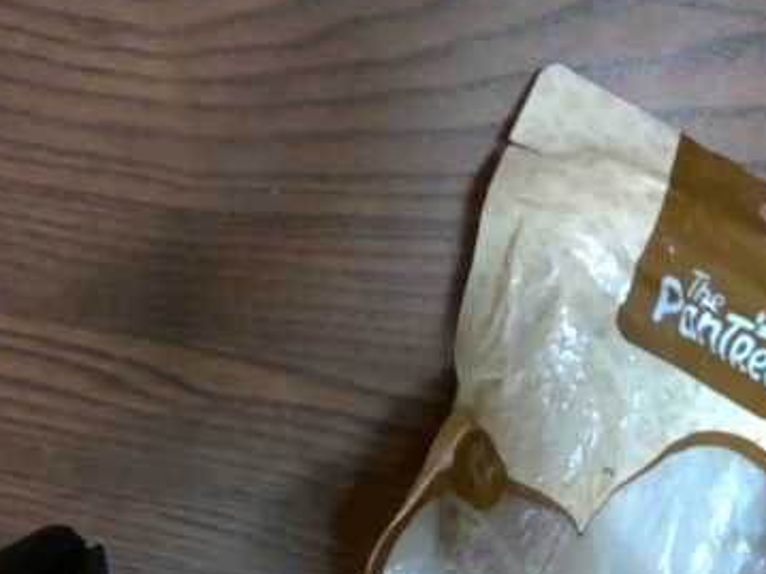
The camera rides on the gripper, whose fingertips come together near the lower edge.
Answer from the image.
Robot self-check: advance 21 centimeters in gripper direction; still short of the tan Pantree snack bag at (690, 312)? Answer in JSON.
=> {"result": false}
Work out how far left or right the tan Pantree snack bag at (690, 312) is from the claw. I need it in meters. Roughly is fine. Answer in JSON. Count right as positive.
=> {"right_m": 0.07}
